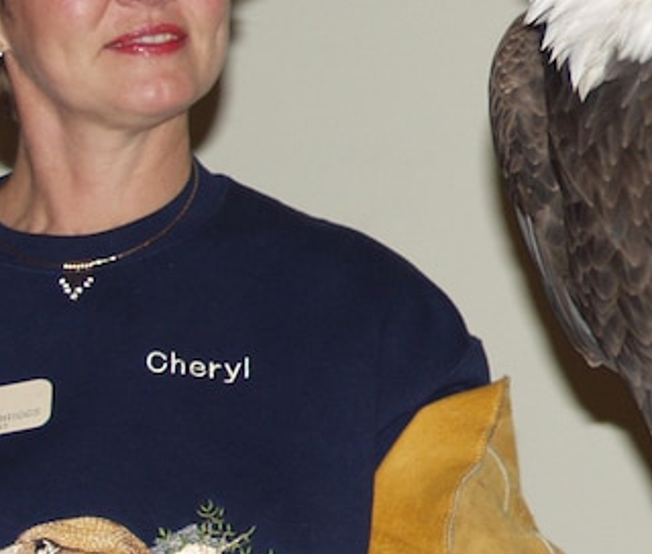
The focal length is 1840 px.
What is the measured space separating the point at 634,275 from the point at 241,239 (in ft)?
1.63

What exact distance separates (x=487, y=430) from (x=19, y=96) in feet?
2.50

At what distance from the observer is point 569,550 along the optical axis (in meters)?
3.17

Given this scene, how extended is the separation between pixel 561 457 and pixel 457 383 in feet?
3.12

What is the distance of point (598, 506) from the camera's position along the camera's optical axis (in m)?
3.18

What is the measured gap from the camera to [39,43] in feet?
7.57

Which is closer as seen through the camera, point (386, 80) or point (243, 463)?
point (243, 463)

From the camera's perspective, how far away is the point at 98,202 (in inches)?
93.2

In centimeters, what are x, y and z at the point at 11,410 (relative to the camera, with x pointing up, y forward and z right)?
(-16, 220, -37)

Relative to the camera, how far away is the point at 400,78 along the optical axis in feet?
10.8

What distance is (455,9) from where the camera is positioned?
3.27 meters

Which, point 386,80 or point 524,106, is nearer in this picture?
point 524,106

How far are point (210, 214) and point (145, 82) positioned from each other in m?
0.20

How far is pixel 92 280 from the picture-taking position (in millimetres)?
2285

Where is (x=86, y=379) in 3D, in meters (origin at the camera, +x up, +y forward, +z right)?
(-0.12, 2.20, -0.28)

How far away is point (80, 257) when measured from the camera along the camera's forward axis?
2.30 m

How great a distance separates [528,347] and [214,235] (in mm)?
1031

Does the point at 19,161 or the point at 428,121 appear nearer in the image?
the point at 19,161

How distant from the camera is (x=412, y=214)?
3288 mm

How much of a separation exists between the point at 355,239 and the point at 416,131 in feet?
3.07

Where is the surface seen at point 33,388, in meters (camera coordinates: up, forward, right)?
(-0.13, 2.21, -0.34)
